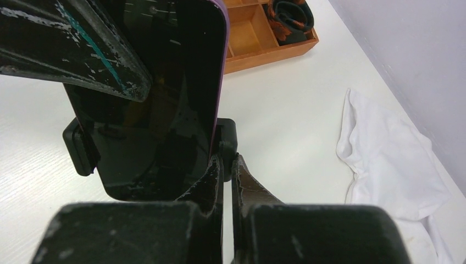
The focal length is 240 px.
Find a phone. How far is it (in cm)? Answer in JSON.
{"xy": [149, 136], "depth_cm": 13.1}
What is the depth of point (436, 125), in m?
0.503
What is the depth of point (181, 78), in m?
0.106
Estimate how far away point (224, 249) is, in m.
0.085
